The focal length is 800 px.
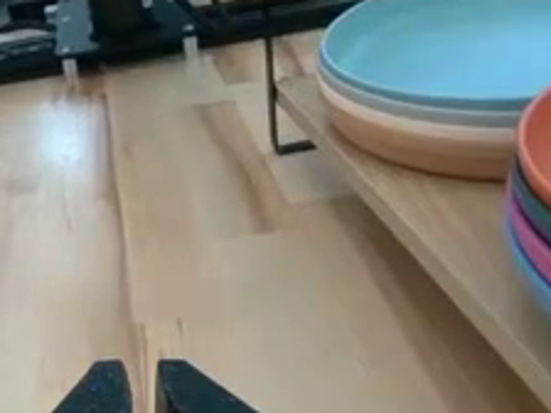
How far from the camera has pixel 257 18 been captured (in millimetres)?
745

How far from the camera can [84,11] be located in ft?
2.54

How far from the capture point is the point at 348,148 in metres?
0.41

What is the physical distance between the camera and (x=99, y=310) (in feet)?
1.25

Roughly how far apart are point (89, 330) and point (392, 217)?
5.67 inches

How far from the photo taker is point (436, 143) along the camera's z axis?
1.201 feet

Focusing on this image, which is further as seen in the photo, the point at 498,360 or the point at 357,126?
the point at 357,126

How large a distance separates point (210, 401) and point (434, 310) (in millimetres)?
291

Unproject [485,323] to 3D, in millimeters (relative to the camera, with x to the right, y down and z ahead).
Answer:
(67, 39, 286)

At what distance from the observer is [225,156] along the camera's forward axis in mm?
527

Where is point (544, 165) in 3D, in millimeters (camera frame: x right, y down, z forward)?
(82, -12, 281)

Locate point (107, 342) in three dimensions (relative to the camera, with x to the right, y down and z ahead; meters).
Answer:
(-0.077, 0.063, 0.357)

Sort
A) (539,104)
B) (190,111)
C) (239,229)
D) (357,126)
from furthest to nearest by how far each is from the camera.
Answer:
1. (190,111)
2. (239,229)
3. (357,126)
4. (539,104)

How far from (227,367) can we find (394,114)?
0.435ft

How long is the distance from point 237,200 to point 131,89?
0.739ft

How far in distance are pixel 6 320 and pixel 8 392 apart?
2.20 inches

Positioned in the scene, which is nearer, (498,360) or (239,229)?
(498,360)

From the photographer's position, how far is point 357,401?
0.32 m

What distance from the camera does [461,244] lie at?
0.33 meters

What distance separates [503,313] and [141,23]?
518 mm

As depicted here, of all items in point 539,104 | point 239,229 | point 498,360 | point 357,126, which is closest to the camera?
point 539,104

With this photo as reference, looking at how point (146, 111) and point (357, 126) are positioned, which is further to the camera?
point (146, 111)

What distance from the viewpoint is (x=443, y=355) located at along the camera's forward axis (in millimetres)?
344
